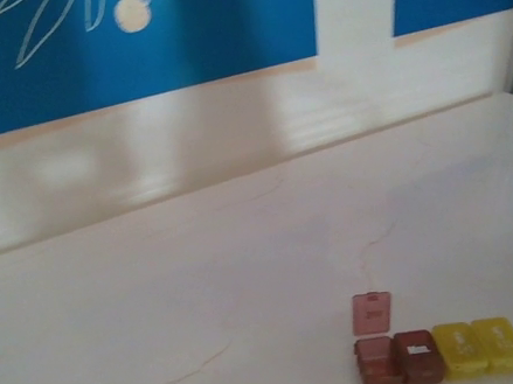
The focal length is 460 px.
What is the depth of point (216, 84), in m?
0.573
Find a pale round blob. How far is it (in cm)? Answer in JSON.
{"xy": [131, 9], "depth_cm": 49.1}
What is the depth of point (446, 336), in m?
0.331
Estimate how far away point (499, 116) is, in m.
0.709
